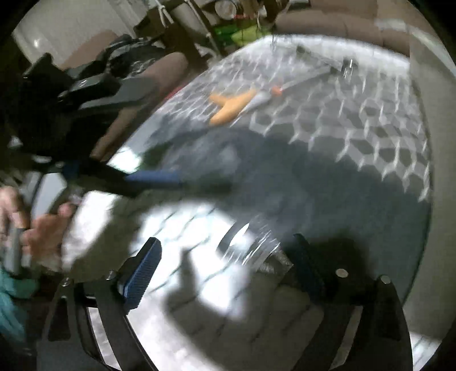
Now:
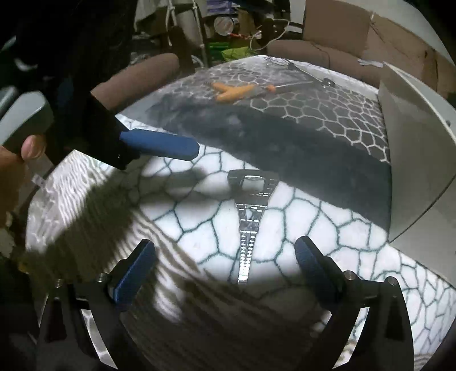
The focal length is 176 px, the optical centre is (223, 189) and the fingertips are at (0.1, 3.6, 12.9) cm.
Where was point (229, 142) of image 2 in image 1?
[220, 196]
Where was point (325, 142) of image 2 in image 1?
[345, 184]
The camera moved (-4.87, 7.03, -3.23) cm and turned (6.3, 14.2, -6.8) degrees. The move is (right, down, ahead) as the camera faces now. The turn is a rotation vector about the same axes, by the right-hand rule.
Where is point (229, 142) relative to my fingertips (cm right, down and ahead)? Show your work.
Same point in image 1: (220, 196)
Lens distortion: small
Corrected for the turn = (220, 196) rotated by (-6.3, -14.2, 6.8) degrees = (173, 213)
Shift in y = 213 - 142 = 71 px
Pixels from centre = 213 - 189 = 24 px
Depth = (focal length * move down - pixels from centre * move ahead) / shift = (176 * 7.03 - 24 * (-3.23)) / 71 = (1237.28 - (-77.52)) / 71 = 1314.8 / 71 = 18.5 cm
Right of the camera = (x - centre x) * depth / focal length = (229 - 223) * 18.5 / 176 = 0.6 cm
Down from the camera = (y - centre y) * depth / focal length = (142 - 189) * 18.5 / 176 = -4.9 cm
Offset = (right, down, depth) - fingertips = (0.6, -4.9, 18.5) - (0.1, 3.6, 12.9) = (0.5, -8.5, 5.6) cm
Between the fingers? no
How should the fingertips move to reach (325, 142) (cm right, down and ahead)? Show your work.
Same point in image 1: (345, 184)
Lens distortion: too large to triangulate
Estimated depth ≈ 16.7 cm
Right of the camera ≈ 11.2 cm
Down from the camera ≈ -5.2 cm
Offset = (right, down, depth) - fingertips = (11.2, -5.2, 16.7) - (0.1, 3.6, 12.9) = (11.1, -8.8, 3.8) cm
Between the fingers? no
